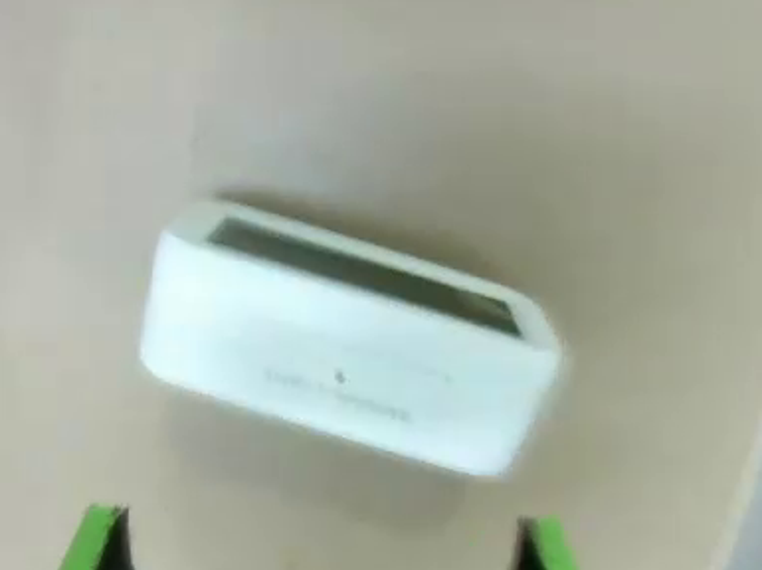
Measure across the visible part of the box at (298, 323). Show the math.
Real span ≈ 13.2 cm
Opposite edges: (151, 278), (546, 399)
Span in pixels = √((546 - 151)² + (399 - 278)²) = 413 px
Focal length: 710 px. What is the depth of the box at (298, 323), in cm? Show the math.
Depth = focal length × real span / span in pixels = 710 × 13.2 / 413 = 22.7 cm
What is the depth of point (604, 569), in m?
0.308
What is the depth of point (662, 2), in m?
0.231
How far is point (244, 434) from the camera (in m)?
0.308
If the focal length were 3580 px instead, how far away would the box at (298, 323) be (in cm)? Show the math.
Depth = focal length × real span / span in pixels = 3580 × 13.2 / 413 = 114.4 cm
